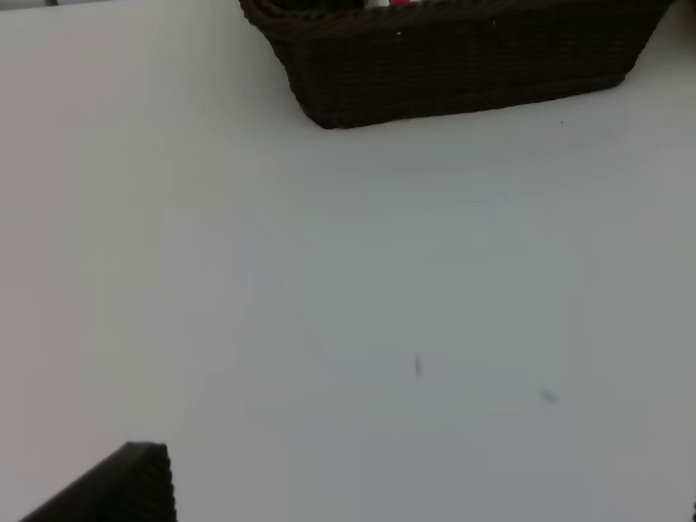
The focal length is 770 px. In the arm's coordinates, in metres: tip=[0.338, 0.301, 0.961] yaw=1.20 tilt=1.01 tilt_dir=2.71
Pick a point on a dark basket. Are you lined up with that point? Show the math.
Dark basket: at (470, 42)
Spot straight below the gripper: below the image
Error right in the image: about 0.057 m
Error up in the image: about 0.357 m
Image right, in the arm's axes = (cos(yaw), sin(yaw)) = (cos(1.20), sin(1.20)) = (0.362, 0.932)
Image up, in the arm's axes = (-sin(yaw), cos(yaw)) = (-0.932, 0.362)
Move = error right * image right + error up * image up = 0.057 * (0.362, 0.932) + 0.357 * (-0.932, 0.362) = (-0.312, 0.182) m
Goal = tip + move = (0.338, 0.301) + (-0.312, 0.182) = (0.026, 0.483) m
Distance to move = sqrt((-0.312)^2 + 0.182^2) = 0.361 m
Lined up (within 0.02 m)? 0.361 >= 0.02, so no
